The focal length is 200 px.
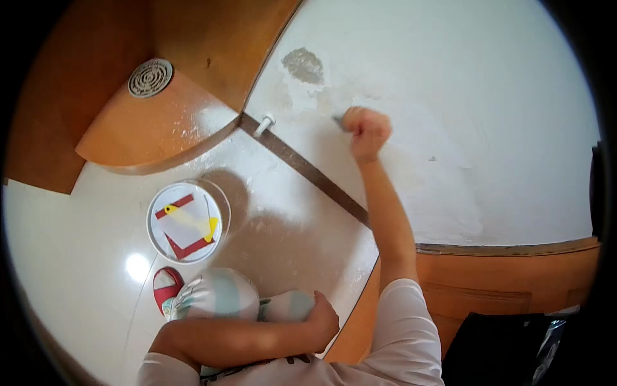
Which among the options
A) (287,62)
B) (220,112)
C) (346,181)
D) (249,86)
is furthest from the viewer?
(346,181)

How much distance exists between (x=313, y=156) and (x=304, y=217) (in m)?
0.232

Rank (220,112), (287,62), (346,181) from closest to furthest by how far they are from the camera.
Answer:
(287,62) < (220,112) < (346,181)

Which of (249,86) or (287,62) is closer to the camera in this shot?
(287,62)

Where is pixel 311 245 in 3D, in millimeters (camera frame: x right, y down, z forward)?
(24, 189, 686)

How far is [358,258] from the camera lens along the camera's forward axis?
78.6cm

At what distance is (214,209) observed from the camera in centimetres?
39.2

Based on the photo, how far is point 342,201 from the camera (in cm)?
71.4

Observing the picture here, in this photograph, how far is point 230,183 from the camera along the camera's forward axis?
22.58 inches

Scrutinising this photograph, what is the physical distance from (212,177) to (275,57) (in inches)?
15.51

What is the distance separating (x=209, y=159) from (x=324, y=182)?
38.1 cm

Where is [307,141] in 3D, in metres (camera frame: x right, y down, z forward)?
(0.007, -0.132, 0.505)

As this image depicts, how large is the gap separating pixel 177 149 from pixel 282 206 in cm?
37.5

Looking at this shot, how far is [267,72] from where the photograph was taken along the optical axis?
0.345 metres

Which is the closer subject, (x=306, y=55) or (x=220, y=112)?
(x=306, y=55)

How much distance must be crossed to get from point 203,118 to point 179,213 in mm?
261

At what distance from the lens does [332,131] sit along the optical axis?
41.9 cm

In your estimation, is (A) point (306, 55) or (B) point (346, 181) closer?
(A) point (306, 55)

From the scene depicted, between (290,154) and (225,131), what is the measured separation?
0.221 meters

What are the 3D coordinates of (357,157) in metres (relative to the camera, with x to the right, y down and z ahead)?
(0.079, -0.052, 0.282)

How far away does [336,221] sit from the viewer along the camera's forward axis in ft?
2.478

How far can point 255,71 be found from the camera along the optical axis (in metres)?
0.330

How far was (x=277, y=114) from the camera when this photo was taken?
0.457 metres
